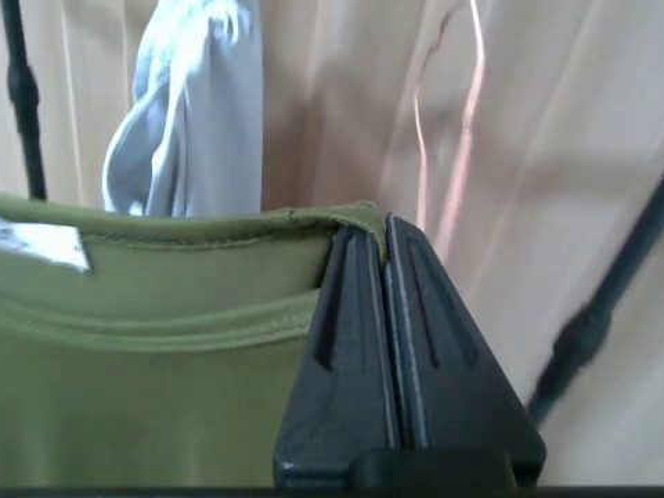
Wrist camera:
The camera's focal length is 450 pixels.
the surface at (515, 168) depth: 53.2 centimeters
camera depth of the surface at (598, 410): 63.6 centimeters
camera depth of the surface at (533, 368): 65.3 centimeters
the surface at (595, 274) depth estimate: 55.4 centimeters
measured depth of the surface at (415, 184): 60.3 centimeters
